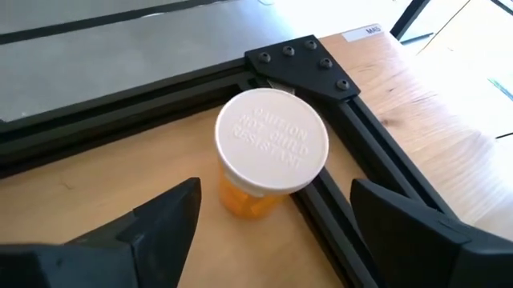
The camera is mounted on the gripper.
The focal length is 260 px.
Considering only the image's vertical axis, the way the white cap at column 272, row 148 lies from the black frame rail at column 337, row 201 is up.
To line up with the black frame rail at column 337, row 201, the gripper should sidestep right.
